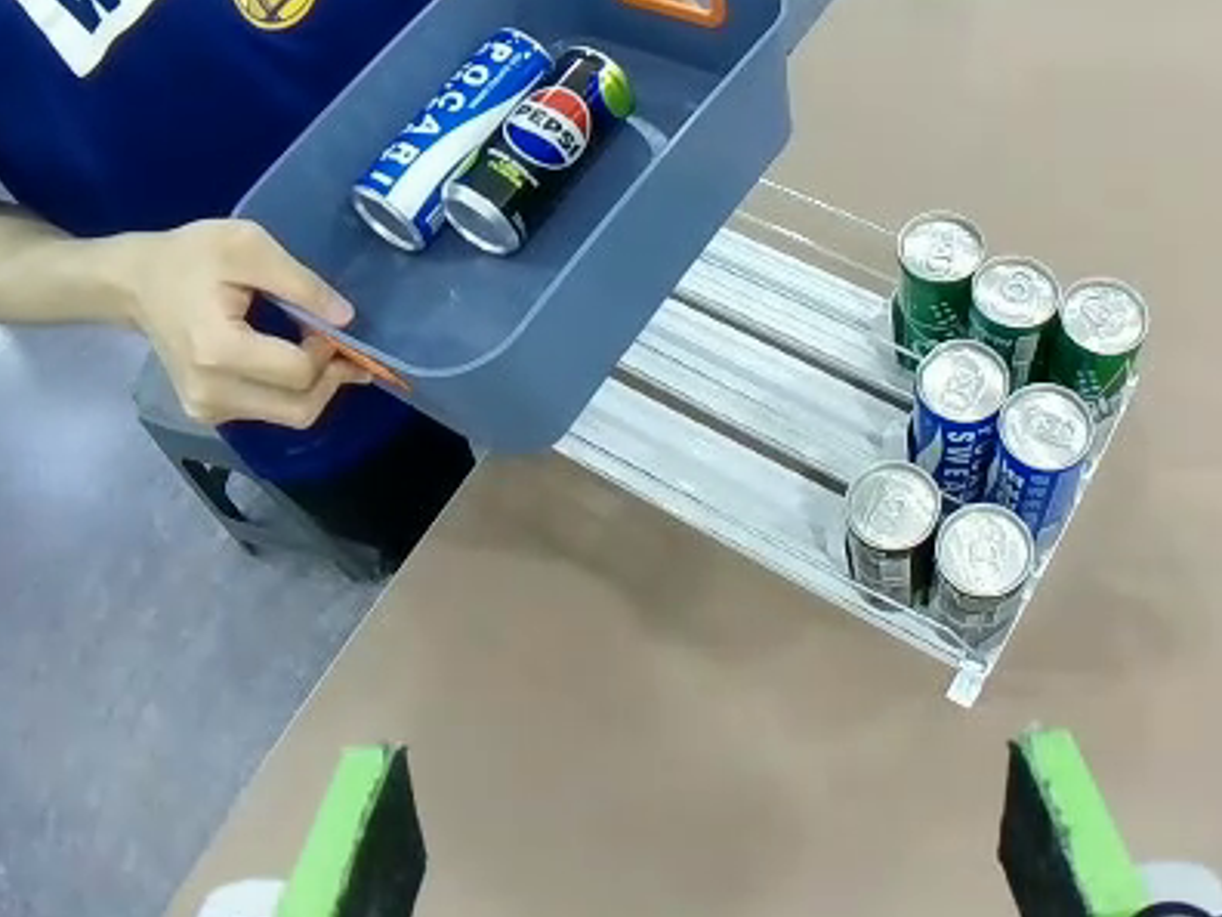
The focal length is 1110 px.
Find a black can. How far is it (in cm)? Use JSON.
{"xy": [575, 109], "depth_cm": 57.2}
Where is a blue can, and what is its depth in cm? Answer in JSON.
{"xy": [396, 196], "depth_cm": 56.5}
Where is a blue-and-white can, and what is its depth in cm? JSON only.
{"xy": [1041, 421], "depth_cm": 57.7}
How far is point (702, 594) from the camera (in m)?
0.711
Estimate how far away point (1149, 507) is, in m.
0.693
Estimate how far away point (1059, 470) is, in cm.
56.6
